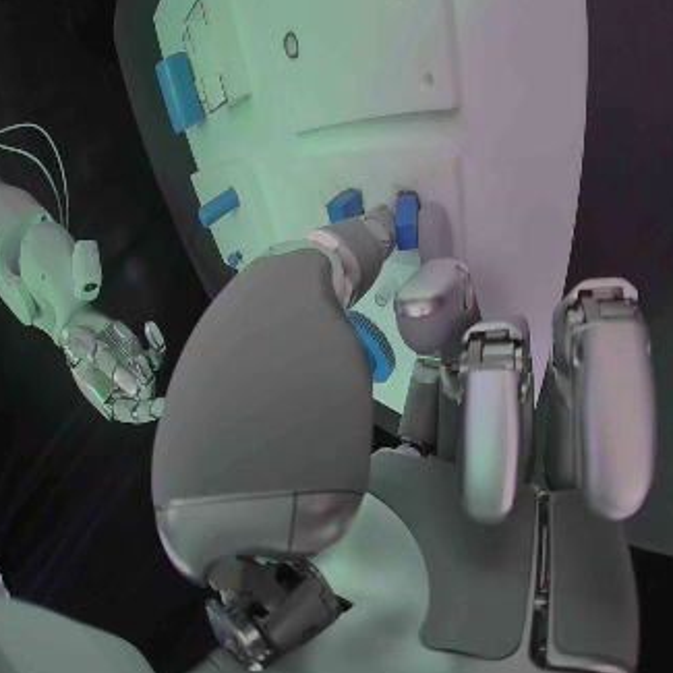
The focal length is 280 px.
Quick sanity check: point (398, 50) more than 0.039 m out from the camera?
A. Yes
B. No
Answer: A
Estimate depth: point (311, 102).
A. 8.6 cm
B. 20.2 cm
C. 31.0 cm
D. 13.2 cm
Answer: D
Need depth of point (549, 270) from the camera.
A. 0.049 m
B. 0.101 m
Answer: B
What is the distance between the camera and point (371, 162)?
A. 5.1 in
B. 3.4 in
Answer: A
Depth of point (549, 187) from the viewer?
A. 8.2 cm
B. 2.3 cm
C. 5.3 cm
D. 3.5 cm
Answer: A
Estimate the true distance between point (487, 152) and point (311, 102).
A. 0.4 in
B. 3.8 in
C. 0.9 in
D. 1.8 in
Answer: B
